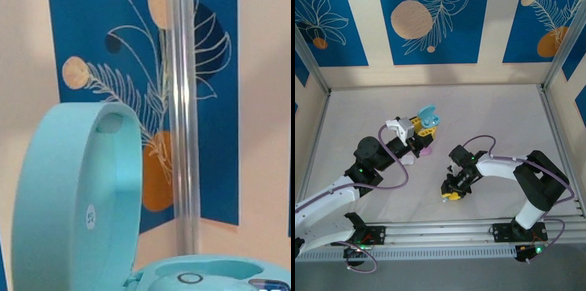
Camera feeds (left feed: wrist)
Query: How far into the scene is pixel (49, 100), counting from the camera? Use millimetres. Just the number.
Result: 689
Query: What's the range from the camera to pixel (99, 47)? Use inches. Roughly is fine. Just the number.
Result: 30
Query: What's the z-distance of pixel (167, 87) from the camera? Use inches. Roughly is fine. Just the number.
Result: 35
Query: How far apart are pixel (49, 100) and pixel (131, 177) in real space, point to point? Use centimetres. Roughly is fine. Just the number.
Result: 61
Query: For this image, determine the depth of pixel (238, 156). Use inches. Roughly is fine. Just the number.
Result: 33
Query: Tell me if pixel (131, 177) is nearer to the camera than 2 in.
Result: no
